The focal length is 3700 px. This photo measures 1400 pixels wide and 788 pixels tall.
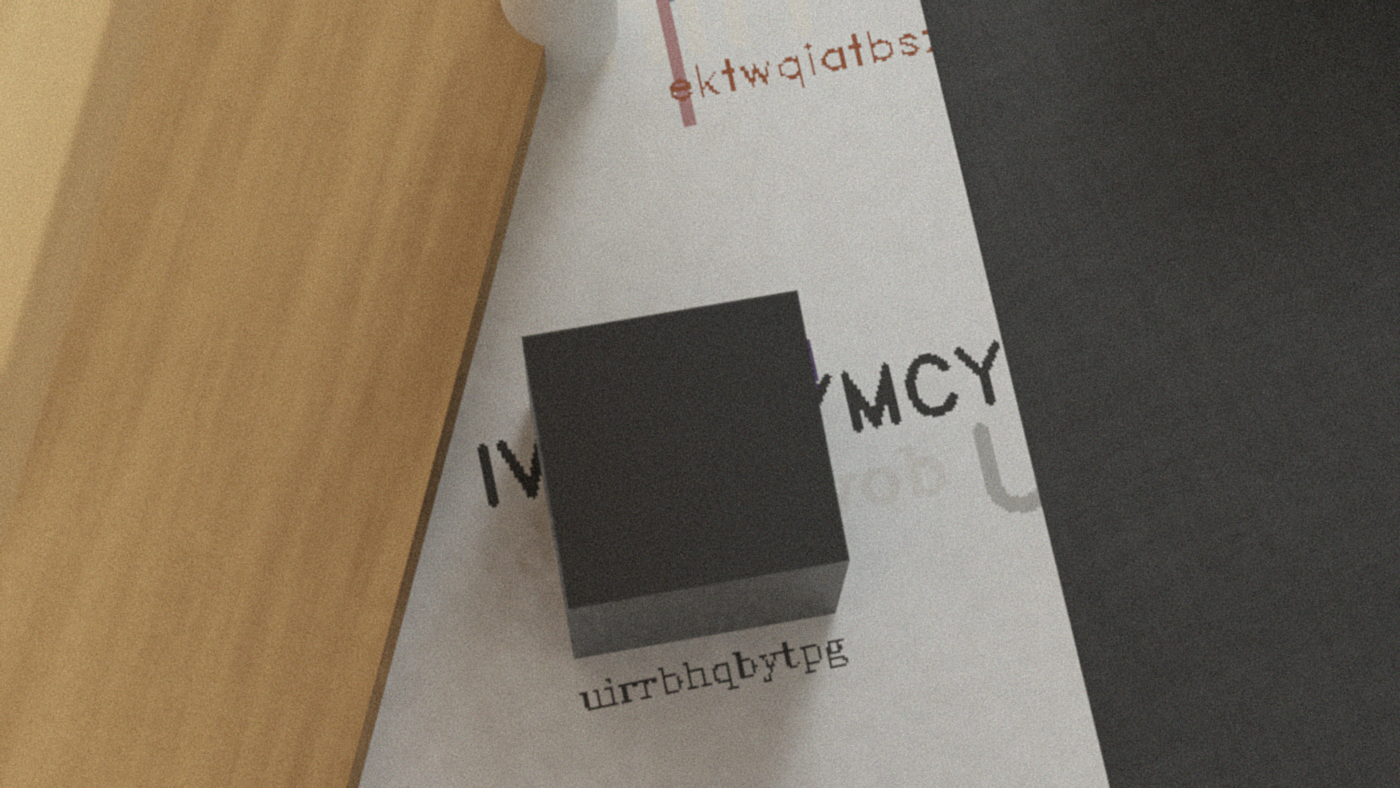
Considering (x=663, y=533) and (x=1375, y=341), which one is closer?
(x=663, y=533)

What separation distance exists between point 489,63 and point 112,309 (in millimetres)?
62

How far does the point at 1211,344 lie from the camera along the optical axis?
51.9 centimetres

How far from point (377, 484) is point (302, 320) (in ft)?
0.082

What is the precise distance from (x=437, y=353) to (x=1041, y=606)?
9.0cm

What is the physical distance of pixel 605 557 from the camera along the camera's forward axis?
1.550 ft

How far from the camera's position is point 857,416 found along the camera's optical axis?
0.515m

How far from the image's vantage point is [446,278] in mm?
504

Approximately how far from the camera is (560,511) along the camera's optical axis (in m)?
0.474

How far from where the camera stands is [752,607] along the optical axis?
0.492 meters

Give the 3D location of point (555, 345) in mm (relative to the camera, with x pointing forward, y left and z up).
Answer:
(479, 19, 6)

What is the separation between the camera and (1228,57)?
1.736 ft

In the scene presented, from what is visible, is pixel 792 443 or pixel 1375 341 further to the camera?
pixel 1375 341

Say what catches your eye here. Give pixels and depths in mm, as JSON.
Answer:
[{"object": "block", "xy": [686, 473], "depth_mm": 475}]

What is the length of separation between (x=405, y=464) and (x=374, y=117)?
0.049m

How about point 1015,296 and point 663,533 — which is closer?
point 663,533

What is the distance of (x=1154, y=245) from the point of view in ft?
1.713

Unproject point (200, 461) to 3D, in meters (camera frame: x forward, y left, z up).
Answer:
(0.497, 0.067, -0.009)
